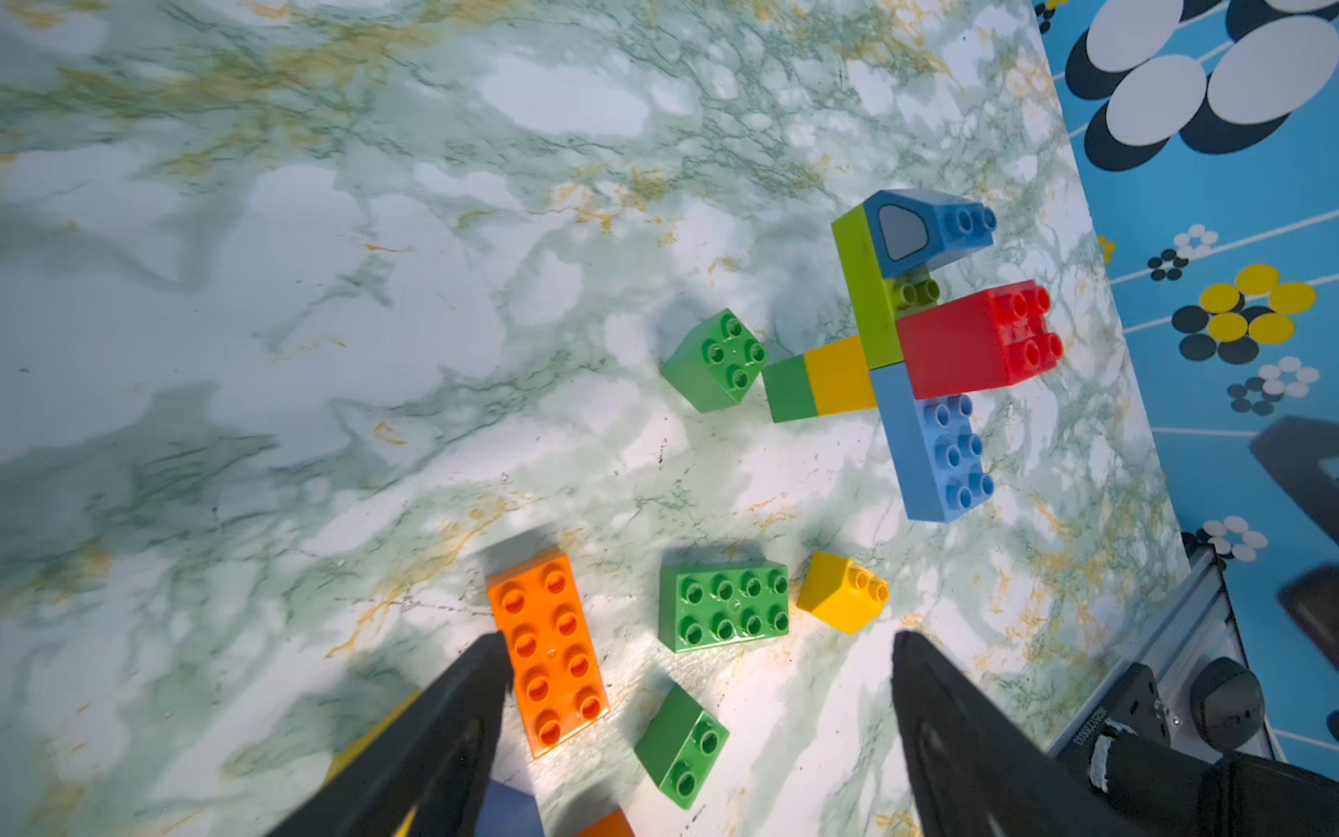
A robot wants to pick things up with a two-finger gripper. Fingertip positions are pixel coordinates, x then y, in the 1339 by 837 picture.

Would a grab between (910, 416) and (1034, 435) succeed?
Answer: No

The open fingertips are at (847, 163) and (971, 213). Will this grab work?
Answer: No

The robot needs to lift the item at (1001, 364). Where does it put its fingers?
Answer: [[896, 176], [975, 402]]

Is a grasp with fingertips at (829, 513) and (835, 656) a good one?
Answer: No

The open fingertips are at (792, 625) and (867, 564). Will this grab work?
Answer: Yes

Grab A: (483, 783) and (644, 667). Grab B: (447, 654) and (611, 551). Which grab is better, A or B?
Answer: B

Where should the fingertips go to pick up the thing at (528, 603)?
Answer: [[477, 676], [604, 610]]

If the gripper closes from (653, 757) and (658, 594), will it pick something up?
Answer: No

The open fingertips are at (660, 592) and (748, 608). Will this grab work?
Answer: No

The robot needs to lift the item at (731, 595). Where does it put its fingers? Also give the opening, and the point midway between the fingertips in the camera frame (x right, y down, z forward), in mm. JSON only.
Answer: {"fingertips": [[719, 661], [720, 541]], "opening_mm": 54, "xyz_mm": [15, 97, 237]}

